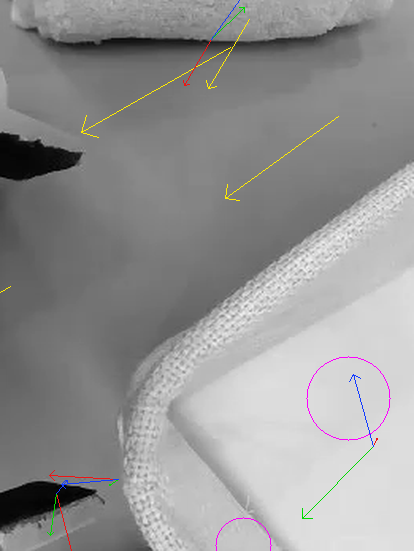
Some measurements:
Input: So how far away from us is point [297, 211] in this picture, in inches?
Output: 10.3 inches
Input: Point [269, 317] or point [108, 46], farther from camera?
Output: Point [108, 46]
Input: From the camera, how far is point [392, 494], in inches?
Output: 9.0 inches
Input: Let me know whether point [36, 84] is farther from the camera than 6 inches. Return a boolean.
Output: True
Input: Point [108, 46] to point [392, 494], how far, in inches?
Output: 9.9 inches
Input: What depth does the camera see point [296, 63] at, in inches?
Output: 10.9 inches
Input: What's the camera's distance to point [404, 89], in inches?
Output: 11.0 inches
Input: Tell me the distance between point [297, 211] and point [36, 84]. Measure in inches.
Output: 5.6 inches
